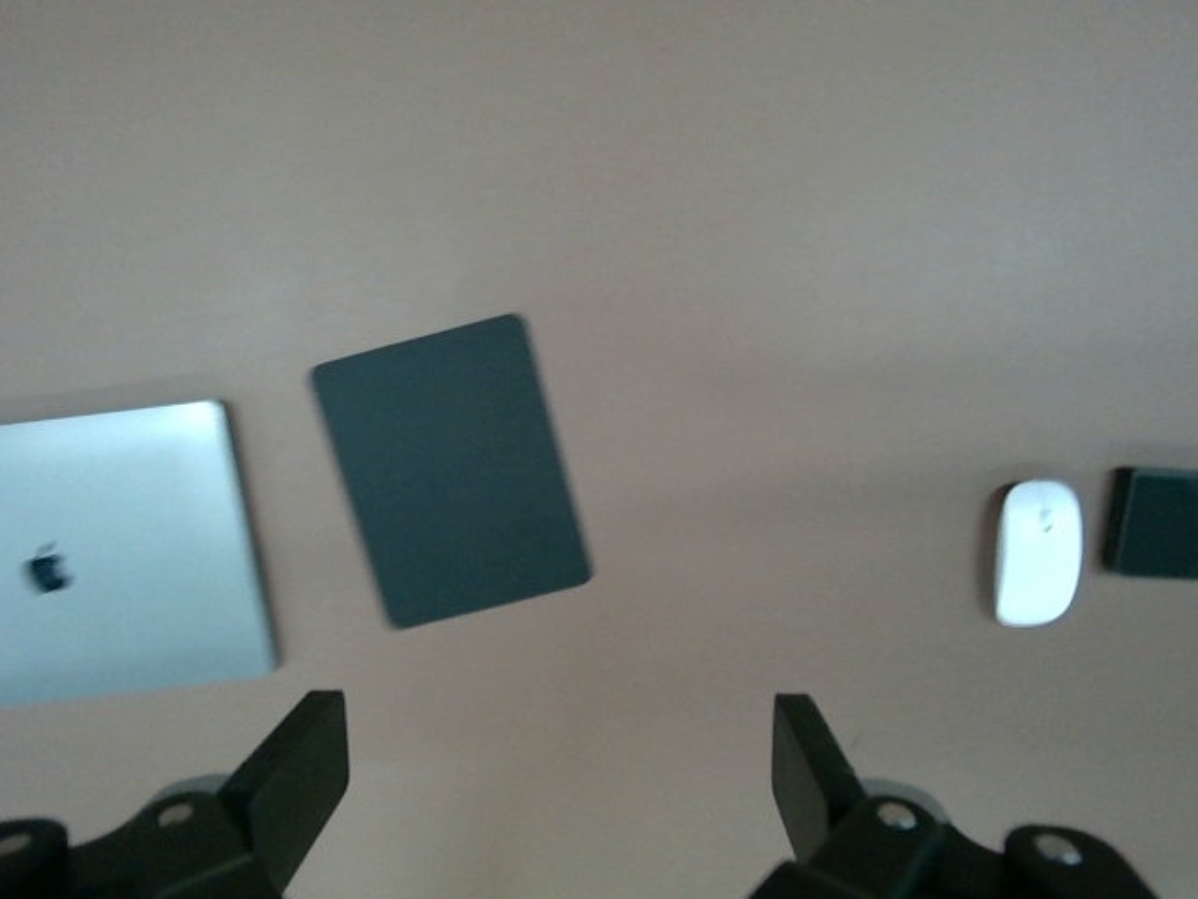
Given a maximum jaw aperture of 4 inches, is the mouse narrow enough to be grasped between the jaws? Yep
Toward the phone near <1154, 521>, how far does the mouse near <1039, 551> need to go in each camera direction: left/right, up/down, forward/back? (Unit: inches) Right 3.8 inches, up 0.8 inches, forward 0.5 inches
